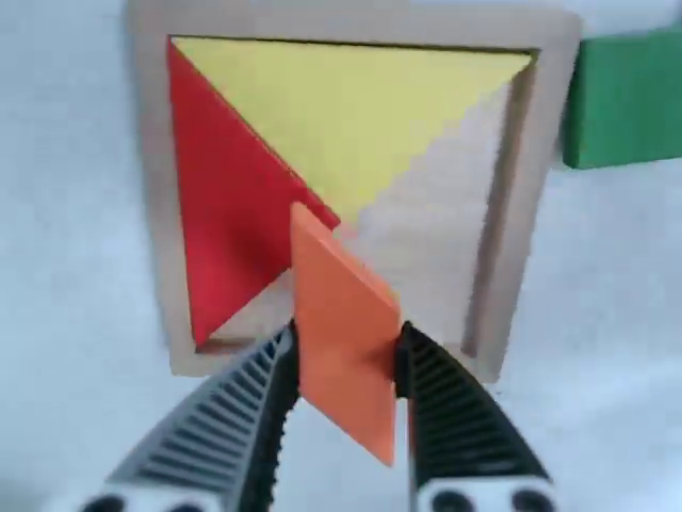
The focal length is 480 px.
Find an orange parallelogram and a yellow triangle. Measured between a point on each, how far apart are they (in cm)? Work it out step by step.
Orange parallelogram: at (341, 300), depth ≈ 11.9 cm
Yellow triangle: at (352, 107), depth ≈ 13.3 cm
Offset in the image plane ≈ 5.1 cm
Depth offset = 13.3 - 11.9 = 1.4 cm
Straight-line distance = sqrt(offset in the image plane^2 + depth offset^2) = sqrt(5.1^2 + 1.4^2) = 5.3 cm
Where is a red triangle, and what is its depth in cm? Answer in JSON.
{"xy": [225, 224], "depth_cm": 14.9}
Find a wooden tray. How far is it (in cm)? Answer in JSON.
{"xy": [150, 213], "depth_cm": 15.4}
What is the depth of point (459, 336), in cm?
17.1
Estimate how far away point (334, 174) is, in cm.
14.1
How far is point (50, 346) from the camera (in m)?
0.184
